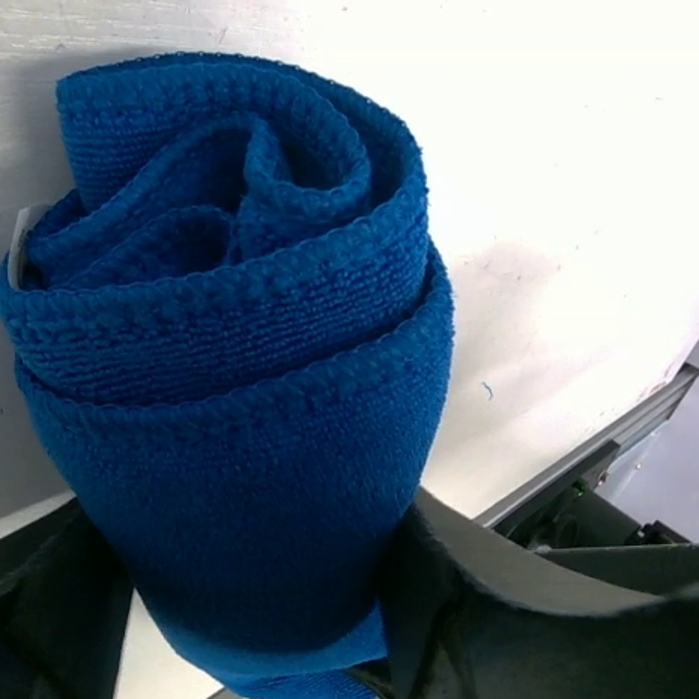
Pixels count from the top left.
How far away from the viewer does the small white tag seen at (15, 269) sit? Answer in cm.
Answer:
roughly 8.4 cm
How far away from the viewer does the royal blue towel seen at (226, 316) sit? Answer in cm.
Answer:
roughly 6.7 cm
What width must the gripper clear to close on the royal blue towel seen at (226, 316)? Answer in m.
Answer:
roughly 0.062 m
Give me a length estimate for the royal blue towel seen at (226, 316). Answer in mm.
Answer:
roughly 95 mm
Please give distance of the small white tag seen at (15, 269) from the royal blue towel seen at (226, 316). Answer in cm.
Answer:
roughly 3.7 cm
